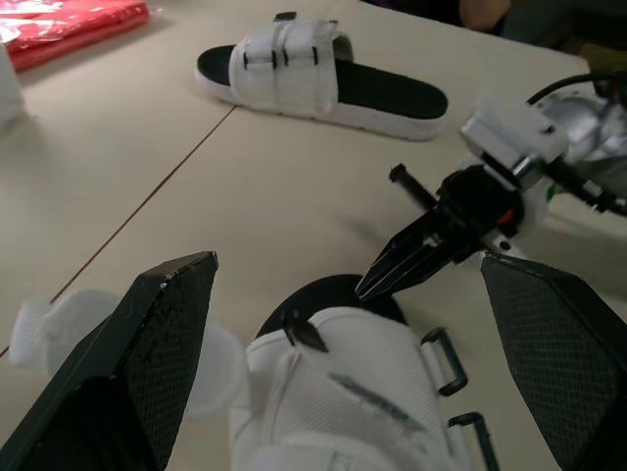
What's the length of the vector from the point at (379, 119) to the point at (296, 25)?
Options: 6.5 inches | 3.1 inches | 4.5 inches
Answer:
4.5 inches
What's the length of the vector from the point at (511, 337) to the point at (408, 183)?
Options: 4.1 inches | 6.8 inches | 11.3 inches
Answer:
6.8 inches
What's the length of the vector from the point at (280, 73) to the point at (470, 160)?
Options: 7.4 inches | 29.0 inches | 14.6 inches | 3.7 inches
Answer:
7.4 inches
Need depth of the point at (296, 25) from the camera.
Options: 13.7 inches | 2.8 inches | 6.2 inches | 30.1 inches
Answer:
13.7 inches
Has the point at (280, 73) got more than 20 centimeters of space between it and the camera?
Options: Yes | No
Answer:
Yes
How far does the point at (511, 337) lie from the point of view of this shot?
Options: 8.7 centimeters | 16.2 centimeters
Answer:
8.7 centimeters
